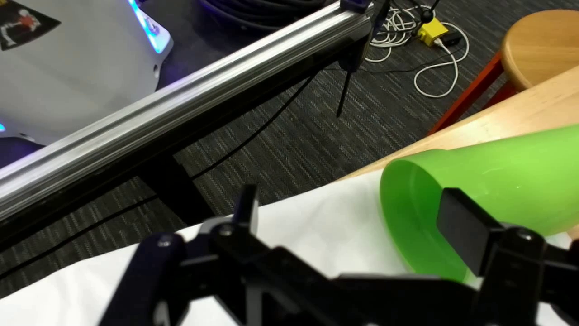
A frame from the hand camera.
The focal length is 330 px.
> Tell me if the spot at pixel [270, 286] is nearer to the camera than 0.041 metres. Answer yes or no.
No.
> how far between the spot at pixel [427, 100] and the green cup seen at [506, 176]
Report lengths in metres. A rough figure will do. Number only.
1.52
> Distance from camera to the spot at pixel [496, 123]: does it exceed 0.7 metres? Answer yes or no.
No.
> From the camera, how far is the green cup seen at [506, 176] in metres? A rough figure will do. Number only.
0.20
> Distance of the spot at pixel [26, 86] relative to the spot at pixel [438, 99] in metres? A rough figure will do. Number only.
1.64
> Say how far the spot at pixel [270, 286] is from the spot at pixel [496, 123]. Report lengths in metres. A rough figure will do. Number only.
0.31
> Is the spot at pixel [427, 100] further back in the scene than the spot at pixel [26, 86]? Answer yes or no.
Yes.
